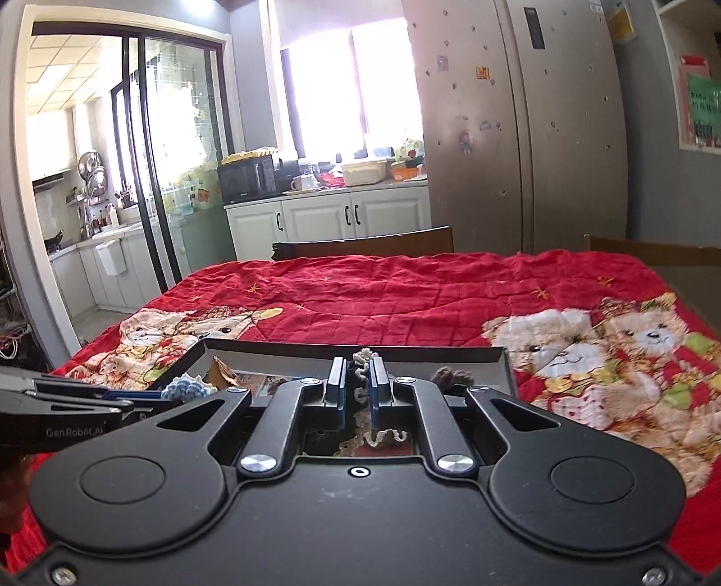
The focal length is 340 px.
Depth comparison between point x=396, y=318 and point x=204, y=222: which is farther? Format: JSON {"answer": "point x=204, y=222"}
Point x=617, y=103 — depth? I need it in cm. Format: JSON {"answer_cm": 93.1}
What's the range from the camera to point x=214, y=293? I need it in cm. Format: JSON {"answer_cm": 59.7}
